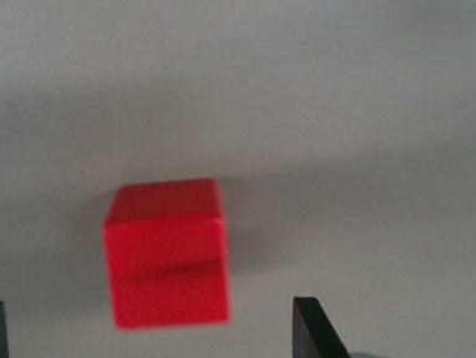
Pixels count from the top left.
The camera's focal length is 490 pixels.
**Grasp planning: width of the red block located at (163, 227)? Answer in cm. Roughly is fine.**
My estimate is 5 centimetres.

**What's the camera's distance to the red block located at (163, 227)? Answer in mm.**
It's roughly 199 millimetres from the lens.

